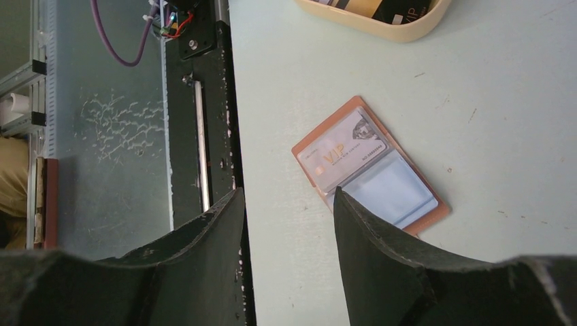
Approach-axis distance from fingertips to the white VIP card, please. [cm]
Roughly 14.5 centimeters.
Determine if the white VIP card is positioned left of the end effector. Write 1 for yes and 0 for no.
0
